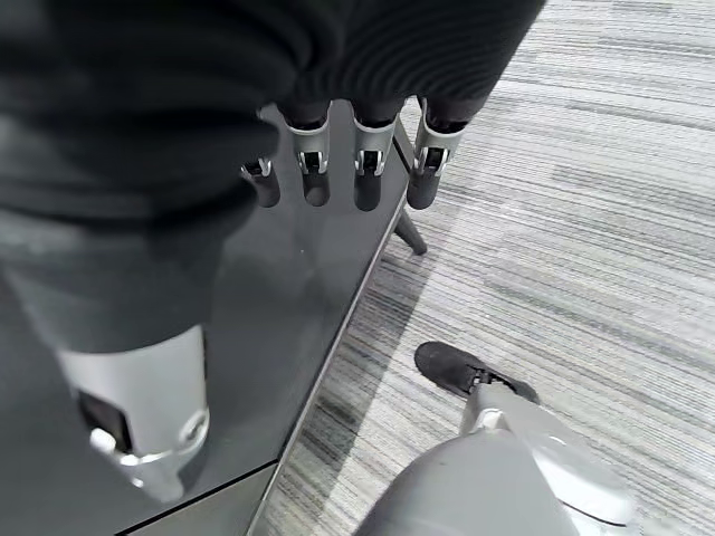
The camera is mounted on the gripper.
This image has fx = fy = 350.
Depth of point (x=125, y=300) from the viewer?
A) 19 mm
B) 34 mm
C) 10 mm
D) 63 mm
D
I want the depth gap: how far behind point (x=152, y=308) is point (x=494, y=134)?
A) 565 mm
B) 289 mm
C) 148 mm
A
Is point (x=219, y=309) or is point (x=611, y=331) the farther one from the camera?
A) point (x=611, y=331)
B) point (x=219, y=309)
A
What distance is point (x=585, y=418) from the camera at?
A) 708 mm
B) 476 mm
B
